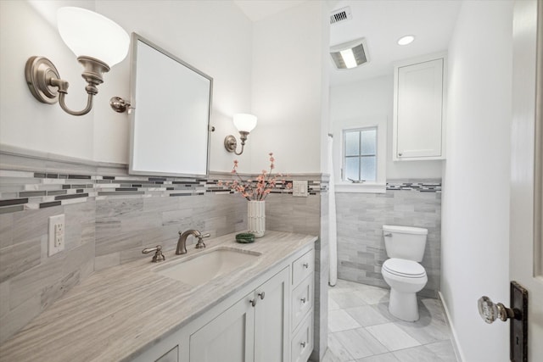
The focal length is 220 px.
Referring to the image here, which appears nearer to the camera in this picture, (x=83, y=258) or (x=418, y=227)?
(x=83, y=258)

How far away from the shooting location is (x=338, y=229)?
9.44 feet

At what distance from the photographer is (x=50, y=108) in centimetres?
70

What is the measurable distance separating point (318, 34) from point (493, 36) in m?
1.02

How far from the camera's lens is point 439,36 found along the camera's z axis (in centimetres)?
203

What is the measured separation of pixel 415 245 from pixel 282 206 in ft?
5.30

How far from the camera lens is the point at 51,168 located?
0.69 meters

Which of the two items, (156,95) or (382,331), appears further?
(382,331)

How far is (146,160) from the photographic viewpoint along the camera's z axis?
1.08 meters

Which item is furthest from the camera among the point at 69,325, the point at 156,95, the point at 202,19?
the point at 202,19

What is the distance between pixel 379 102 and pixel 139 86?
265 cm

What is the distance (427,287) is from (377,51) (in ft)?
8.53

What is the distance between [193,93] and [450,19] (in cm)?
216

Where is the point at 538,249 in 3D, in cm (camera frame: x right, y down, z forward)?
(57, 15, 47)

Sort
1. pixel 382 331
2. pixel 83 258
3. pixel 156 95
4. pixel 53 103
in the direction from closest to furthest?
pixel 53 103 → pixel 83 258 → pixel 156 95 → pixel 382 331

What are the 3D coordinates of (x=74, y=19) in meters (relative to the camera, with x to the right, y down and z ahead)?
(-0.62, -0.51, 0.68)

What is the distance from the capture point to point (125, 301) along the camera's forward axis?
27.4 inches

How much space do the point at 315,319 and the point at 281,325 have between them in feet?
1.76

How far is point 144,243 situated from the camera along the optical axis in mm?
1100

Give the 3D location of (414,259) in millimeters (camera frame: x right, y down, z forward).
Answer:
(1522, 840, 2332)

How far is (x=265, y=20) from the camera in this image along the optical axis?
74.4 inches

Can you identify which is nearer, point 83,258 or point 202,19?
point 83,258

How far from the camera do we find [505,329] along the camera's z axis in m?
0.85
